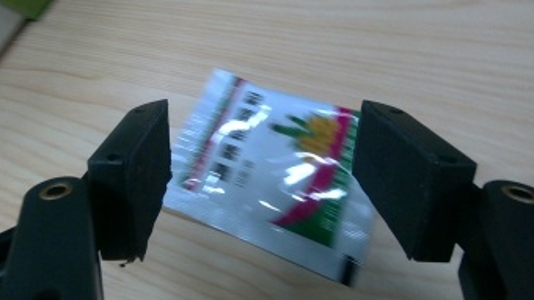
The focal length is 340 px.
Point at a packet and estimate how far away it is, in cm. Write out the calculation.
Pixel: (264, 184)
Endpoints: (250, 242), (312, 101)
Apparent size = sqrt((312 - 250)**2 + (242 - 101)**2) = 154 px
Physical size ~ 6.9 cm
Depth = focal length * physical size / apparent size = 340 * 6.9 / 154 = 15.2 cm
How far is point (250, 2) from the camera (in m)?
0.204
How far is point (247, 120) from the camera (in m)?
0.160
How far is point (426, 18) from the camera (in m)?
0.180
